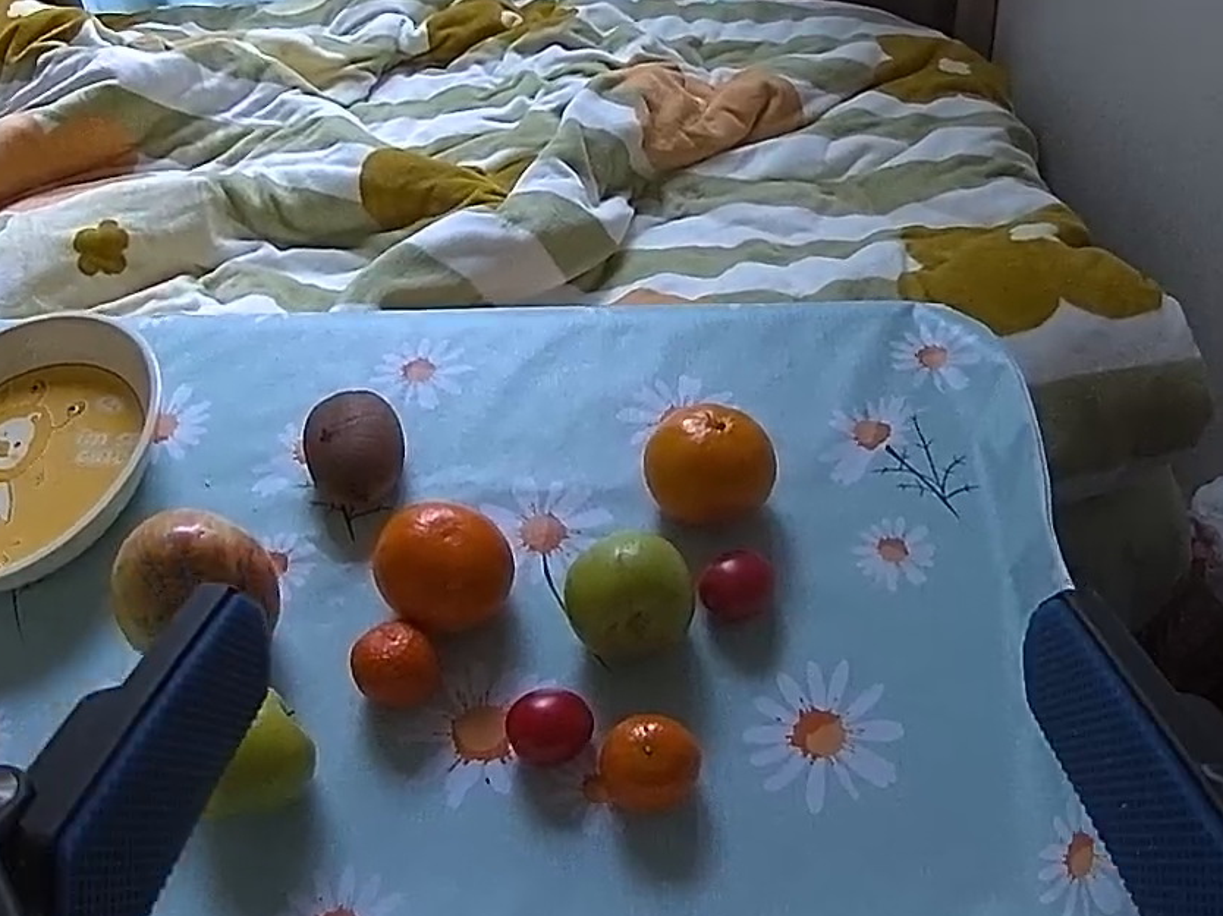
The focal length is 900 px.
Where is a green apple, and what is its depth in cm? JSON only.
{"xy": [628, 592], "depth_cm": 33.8}
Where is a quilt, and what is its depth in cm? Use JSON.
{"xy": [405, 179], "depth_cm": 89.0}
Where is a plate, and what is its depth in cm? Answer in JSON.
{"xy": [12, 453], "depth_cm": 42.4}
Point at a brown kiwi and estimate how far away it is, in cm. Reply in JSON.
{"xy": [354, 446], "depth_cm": 40.6}
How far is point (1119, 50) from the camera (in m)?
1.014
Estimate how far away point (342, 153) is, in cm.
91.6
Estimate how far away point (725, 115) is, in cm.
103.5
